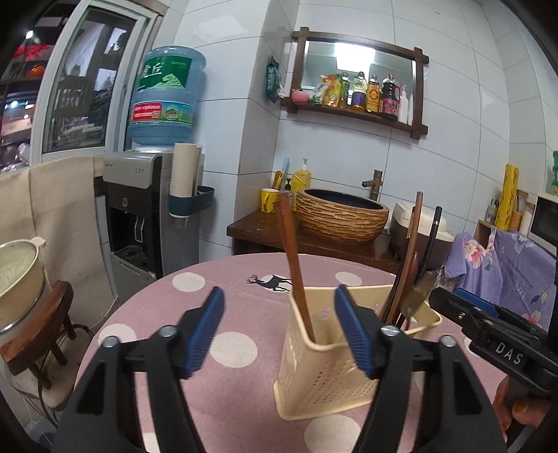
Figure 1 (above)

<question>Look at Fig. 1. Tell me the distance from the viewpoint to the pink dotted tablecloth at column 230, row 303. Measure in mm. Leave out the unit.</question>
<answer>371</answer>
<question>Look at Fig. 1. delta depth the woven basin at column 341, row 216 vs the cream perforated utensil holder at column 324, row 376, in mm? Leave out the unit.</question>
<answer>534</answer>
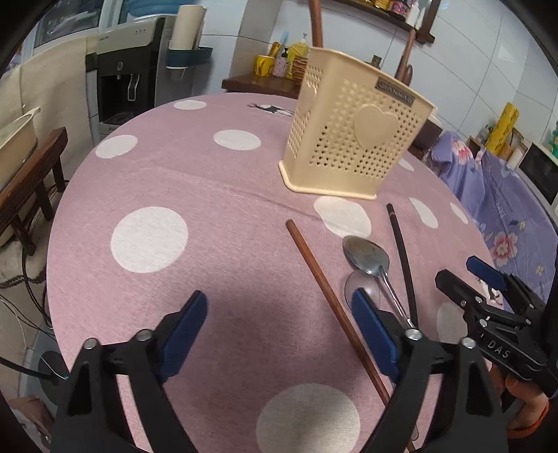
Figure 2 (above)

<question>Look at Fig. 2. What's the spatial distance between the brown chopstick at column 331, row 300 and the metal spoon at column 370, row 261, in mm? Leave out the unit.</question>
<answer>53</answer>
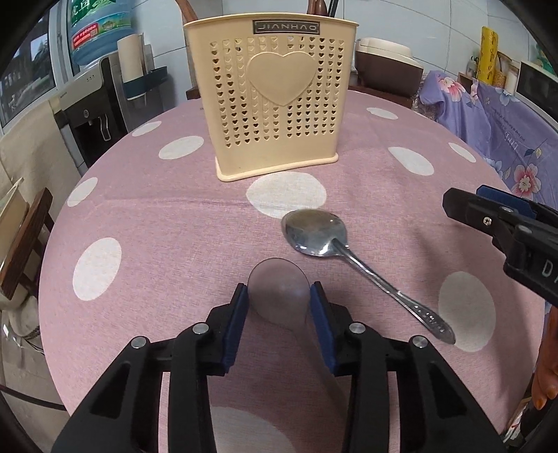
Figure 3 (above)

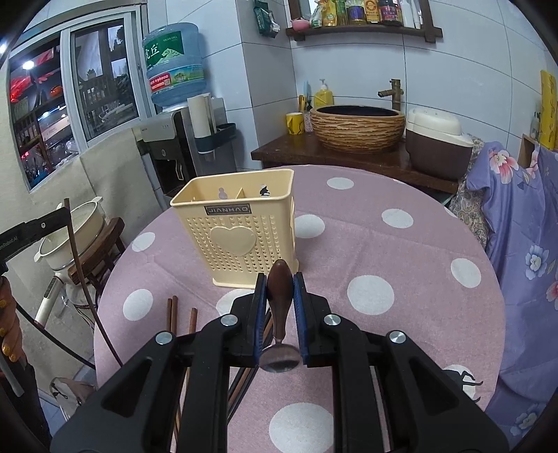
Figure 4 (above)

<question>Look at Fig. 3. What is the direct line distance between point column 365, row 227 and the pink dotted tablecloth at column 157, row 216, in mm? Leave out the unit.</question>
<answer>182</answer>
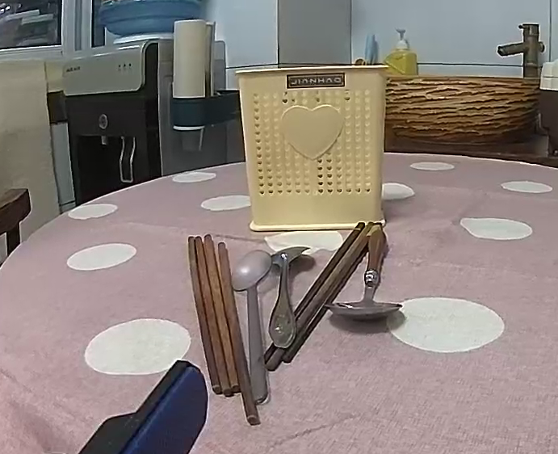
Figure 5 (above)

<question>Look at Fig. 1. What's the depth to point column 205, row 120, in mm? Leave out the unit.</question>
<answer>726</answer>
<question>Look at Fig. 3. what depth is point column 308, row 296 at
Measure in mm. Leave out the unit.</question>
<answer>117</answer>
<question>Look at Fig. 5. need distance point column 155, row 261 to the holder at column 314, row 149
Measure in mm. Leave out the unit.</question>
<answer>175</answer>
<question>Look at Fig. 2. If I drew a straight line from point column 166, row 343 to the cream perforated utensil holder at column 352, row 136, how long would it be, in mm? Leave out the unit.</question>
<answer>216</answer>
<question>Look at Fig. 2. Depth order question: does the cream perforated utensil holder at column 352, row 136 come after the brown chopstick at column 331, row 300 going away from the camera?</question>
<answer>yes</answer>
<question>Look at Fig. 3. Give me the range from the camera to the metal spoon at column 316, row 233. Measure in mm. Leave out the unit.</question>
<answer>142</answer>
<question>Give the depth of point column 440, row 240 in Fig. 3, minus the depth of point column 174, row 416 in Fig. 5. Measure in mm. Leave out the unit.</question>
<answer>49</answer>
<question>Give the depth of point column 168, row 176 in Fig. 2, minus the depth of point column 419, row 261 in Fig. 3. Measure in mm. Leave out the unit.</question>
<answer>65</answer>
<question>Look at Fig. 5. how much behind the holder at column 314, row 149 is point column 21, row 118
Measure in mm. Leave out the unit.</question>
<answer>625</answer>
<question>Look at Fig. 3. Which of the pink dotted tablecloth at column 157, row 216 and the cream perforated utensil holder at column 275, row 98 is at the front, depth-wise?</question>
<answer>cream perforated utensil holder</answer>
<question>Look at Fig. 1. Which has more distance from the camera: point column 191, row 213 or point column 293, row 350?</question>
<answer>point column 191, row 213</answer>
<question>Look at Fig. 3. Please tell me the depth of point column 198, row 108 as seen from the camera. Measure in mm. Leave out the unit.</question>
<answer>386</answer>
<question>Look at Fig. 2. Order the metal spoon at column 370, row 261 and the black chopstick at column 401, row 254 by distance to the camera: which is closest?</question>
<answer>metal spoon</answer>
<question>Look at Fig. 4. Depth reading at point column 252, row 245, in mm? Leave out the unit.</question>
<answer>251</answer>
